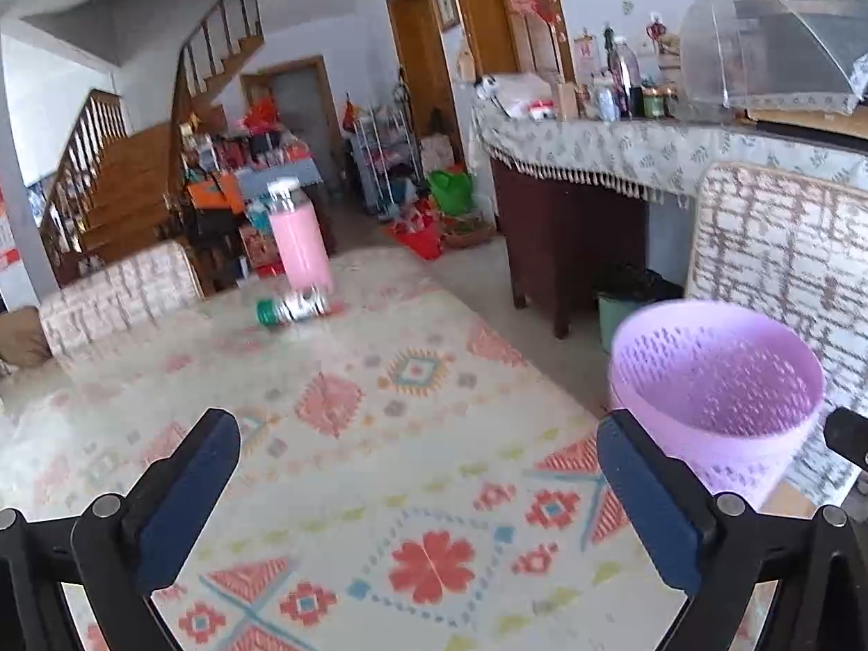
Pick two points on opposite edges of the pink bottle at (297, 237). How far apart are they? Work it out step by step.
Real size ≈ 6.6 cm
Opposite edges: (277, 243), (320, 231)
Size in the image = √((320 − 277)² + (243 − 231)²) = 45 px
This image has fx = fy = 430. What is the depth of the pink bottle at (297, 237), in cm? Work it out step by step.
Depth = focal length × real size ÷ size in the image = 430 × 6.6 ÷ 45 = 63.1 cm
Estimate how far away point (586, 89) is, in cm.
128.9
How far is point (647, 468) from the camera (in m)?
0.07
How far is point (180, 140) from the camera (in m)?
2.73
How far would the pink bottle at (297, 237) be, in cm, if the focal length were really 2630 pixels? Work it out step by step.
Depth = focal length × real size ÷ size in the image = 2630 × 6.6 ÷ 45 = 385.7 cm
